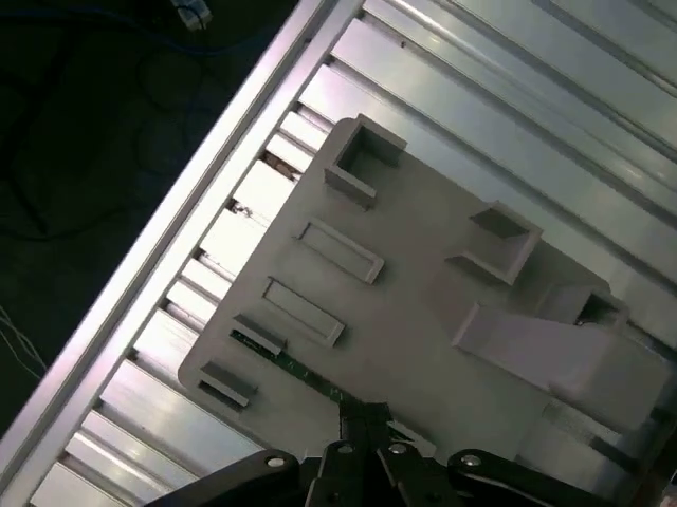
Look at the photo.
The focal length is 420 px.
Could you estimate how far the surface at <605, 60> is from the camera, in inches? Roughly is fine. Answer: 11 inches
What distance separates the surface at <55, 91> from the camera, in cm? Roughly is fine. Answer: 111 centimetres
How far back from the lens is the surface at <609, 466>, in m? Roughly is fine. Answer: 0.28 metres
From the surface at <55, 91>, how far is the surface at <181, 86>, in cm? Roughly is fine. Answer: 34 centimetres
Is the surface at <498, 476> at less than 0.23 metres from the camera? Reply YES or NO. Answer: YES
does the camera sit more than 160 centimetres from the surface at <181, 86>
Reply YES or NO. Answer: NO
